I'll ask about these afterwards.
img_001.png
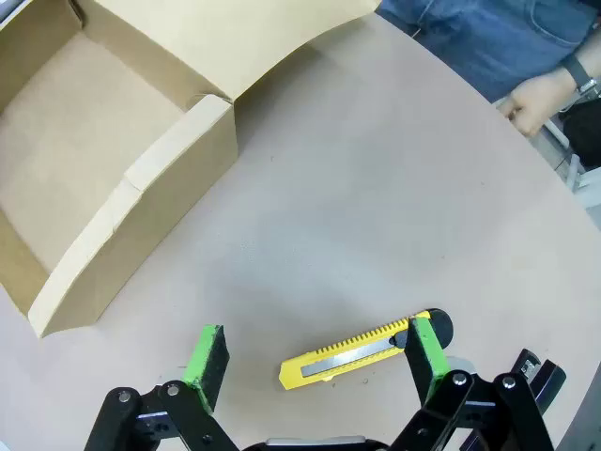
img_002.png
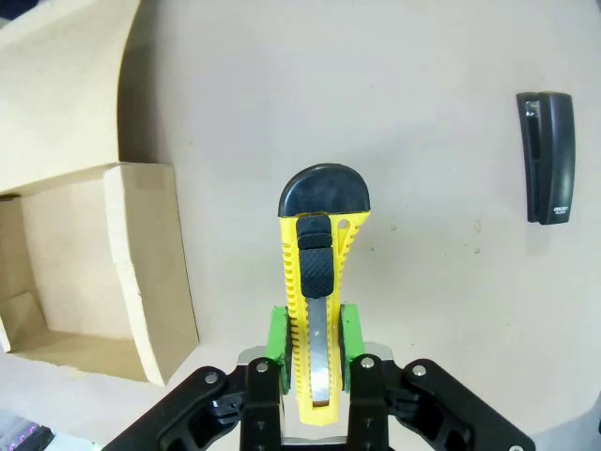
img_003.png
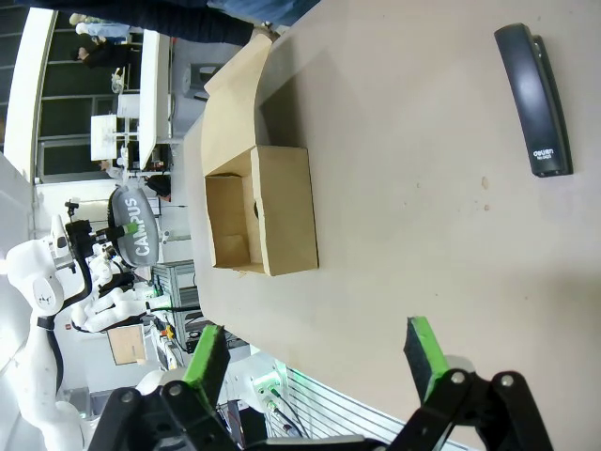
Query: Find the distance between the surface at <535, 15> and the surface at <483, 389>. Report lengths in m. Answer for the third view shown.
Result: About 0.30 meters.
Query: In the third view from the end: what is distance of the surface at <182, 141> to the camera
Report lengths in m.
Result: About 0.18 meters.
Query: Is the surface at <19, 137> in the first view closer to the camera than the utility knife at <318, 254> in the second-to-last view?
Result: No.
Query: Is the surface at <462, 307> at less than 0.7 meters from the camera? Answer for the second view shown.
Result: Yes.
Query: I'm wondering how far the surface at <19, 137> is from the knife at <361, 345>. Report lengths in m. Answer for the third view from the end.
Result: About 0.37 meters.
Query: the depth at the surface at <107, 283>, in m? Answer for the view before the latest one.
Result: About 0.33 meters.
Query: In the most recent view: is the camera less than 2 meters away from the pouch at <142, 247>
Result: Yes.
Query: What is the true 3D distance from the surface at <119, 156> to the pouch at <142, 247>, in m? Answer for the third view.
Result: About 4.20 meters.
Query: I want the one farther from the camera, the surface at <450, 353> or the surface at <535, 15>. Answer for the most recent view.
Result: The surface at <450, 353>.
